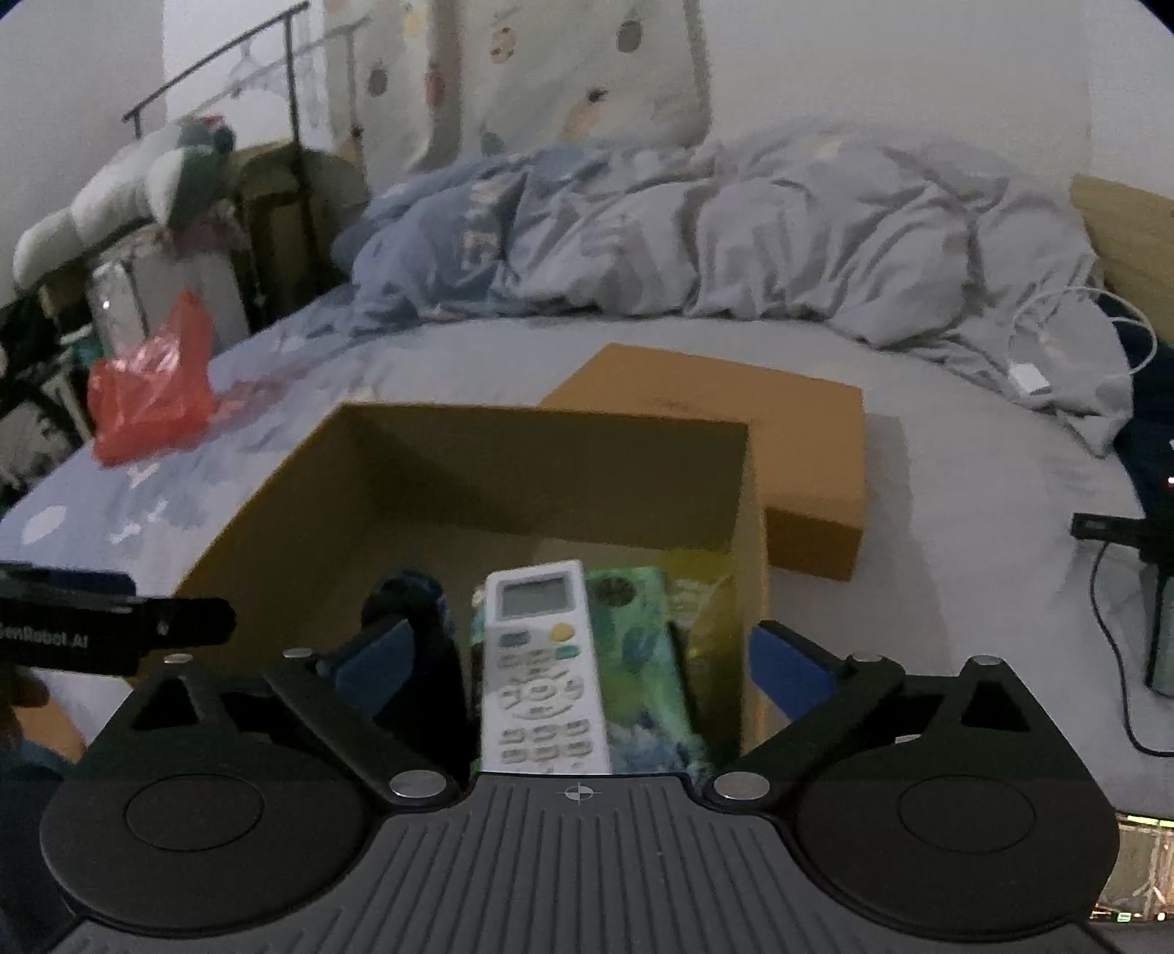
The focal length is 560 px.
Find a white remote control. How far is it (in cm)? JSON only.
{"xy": [540, 684], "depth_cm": 20.1}
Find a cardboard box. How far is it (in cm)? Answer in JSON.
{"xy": [805, 422], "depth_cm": 44.5}
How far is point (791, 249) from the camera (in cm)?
76.0
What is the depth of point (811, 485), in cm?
37.0
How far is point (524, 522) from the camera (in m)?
0.399
